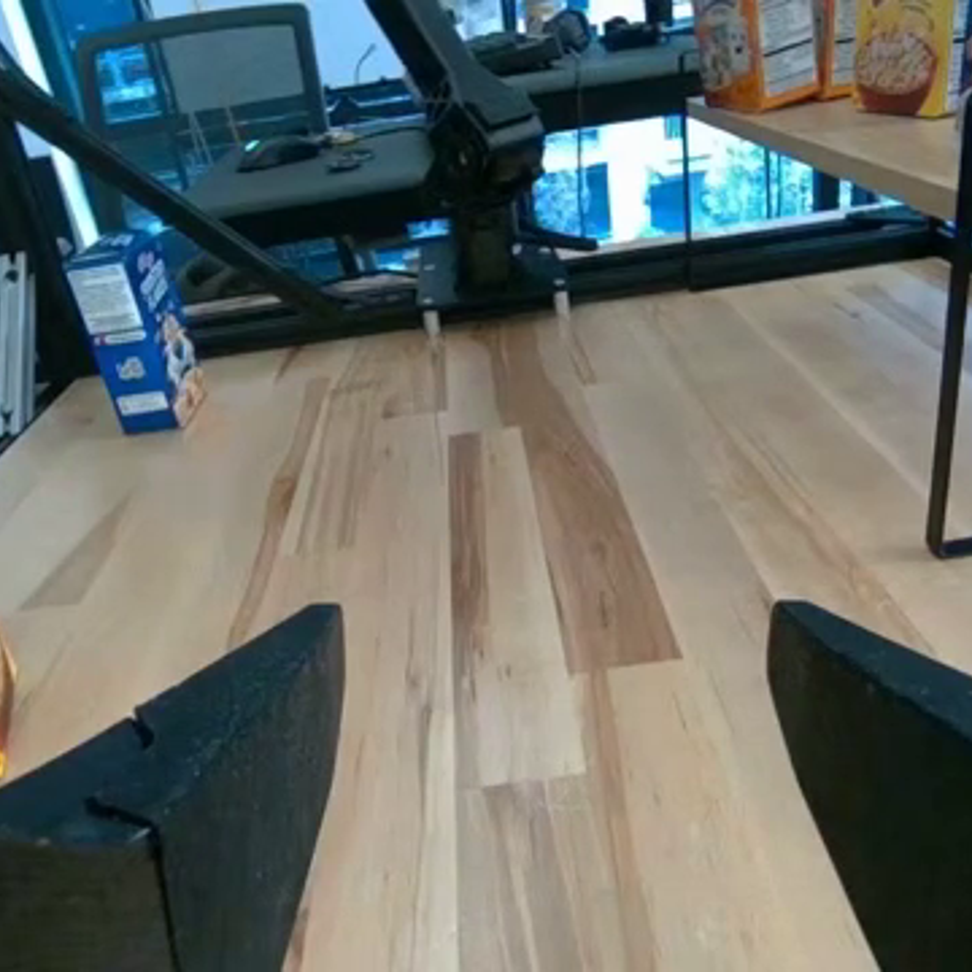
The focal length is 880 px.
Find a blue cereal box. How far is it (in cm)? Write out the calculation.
Position in the image: (122, 284)
Edge pixels: (107, 239), (169, 426)
Span in the image = sqrt((169 - 107)^2 + (426 - 239)^2) = 197 px
Real span ≈ 12.7 cm
Depth = focal length * real span / span in the image = 880 * 12.7 / 197 = 56.7 cm
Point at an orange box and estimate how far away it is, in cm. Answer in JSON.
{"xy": [776, 58], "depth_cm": 52.4}
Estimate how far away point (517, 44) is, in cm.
111.6
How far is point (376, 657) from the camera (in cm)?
36.0
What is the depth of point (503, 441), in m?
0.521
